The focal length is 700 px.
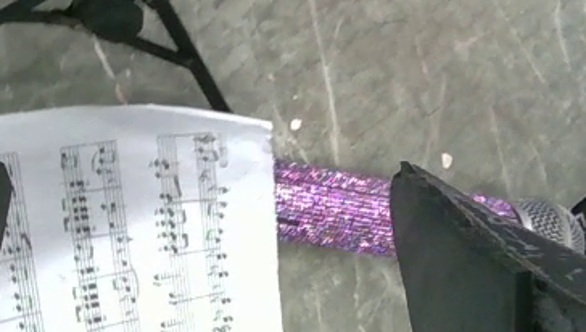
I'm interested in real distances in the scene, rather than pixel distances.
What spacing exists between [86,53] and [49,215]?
0.08 metres

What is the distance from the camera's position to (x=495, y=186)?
0.45 meters

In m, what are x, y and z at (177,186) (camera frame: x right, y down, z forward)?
(-0.050, 0.008, 0.300)

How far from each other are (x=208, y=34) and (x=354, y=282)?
0.500 feet

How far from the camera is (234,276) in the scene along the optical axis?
323 millimetres

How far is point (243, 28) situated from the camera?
37.6 centimetres

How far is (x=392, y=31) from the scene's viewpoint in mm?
434

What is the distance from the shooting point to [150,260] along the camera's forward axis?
1.010 feet

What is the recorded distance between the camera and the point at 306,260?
0.37 metres

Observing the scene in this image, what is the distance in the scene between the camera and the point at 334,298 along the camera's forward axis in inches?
14.67

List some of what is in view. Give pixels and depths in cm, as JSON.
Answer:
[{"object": "loose white sheet-music page", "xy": [90, 297], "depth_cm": 29.9}, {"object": "purple glitter microphone", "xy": [332, 203], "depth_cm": 33.5}]

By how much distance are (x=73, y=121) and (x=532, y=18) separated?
35.9 centimetres

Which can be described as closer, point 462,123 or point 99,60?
point 99,60

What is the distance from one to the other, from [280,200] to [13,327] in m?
0.13

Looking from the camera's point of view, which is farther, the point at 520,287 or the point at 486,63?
the point at 486,63

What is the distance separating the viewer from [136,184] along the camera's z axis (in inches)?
11.62

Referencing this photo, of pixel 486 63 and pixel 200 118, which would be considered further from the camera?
pixel 486 63

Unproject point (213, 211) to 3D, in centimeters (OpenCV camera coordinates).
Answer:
(-3.6, 2.0, 30.8)
